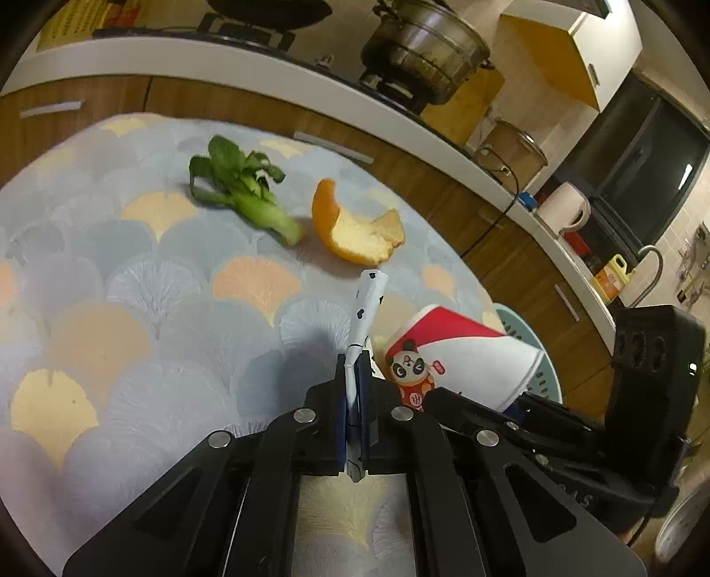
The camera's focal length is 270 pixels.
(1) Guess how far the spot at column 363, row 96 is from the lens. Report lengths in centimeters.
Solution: Looks like 31.3 centimeters.
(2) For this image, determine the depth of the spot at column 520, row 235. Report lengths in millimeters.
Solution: I'd estimate 779 millimeters.
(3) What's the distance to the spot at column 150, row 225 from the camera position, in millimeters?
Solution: Approximately 138 millimeters.
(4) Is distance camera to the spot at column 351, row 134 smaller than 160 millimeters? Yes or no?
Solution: No
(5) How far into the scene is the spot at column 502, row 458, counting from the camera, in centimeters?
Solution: About 5.6 centimeters.
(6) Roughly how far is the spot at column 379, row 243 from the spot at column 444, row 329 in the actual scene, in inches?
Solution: Straight line: 4.6 inches.
